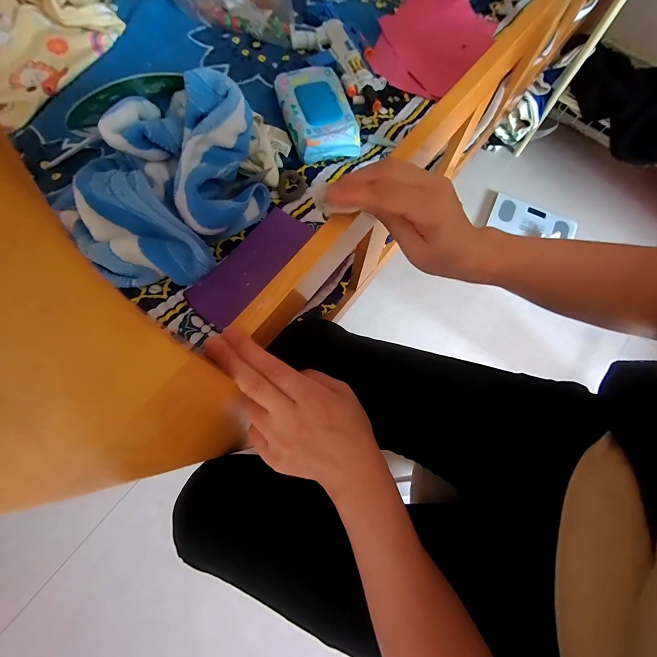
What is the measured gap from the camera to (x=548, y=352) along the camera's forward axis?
2.645 feet

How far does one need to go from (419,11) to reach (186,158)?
0.645 metres

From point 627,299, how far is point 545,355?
2.057 ft

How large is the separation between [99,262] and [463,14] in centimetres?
84.5

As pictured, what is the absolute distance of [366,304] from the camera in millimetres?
860

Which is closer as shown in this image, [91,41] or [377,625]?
[377,625]

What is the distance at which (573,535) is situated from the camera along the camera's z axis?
0.259 meters

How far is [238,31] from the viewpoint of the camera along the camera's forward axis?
0.647 metres

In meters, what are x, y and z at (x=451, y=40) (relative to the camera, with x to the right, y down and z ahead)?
(0.253, -0.590, 0.641)

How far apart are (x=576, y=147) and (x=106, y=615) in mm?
1943

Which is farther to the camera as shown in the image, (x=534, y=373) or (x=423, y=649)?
(x=534, y=373)

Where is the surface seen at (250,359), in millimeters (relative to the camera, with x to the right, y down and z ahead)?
(-55, 22, 221)

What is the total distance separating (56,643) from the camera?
68.3 centimetres

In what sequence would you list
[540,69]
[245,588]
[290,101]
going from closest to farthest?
[245,588] → [290,101] → [540,69]

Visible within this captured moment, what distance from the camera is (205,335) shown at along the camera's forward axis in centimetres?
40.6

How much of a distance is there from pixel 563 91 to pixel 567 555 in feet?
3.716

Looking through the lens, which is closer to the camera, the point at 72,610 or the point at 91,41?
the point at 91,41

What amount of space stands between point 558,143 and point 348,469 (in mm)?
1339

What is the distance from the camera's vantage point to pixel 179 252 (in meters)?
0.422

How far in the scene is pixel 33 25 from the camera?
604mm

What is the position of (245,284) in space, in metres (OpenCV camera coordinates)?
(-0.118, -0.063, 0.447)

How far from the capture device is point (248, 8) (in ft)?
2.032

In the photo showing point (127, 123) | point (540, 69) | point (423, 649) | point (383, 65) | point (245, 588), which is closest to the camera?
point (423, 649)
